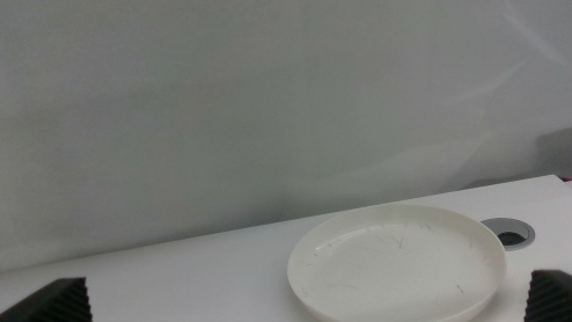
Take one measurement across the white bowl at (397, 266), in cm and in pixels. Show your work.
Physical span ≈ 17.6 cm
Edge pixels: (287, 272), (504, 272)
Span in the image = 504 - 287 = 217 px
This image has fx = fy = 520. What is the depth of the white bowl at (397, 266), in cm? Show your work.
Distance = focal length × physical span / span in the image = 520 × 17.6 / 217 = 42.2 cm
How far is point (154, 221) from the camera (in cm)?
59.2
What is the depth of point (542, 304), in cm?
11.1
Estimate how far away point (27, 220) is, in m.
0.573
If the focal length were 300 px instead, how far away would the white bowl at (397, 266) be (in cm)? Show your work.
Distance = focal length × physical span / span in the image = 300 × 17.6 / 217 = 24.3 cm
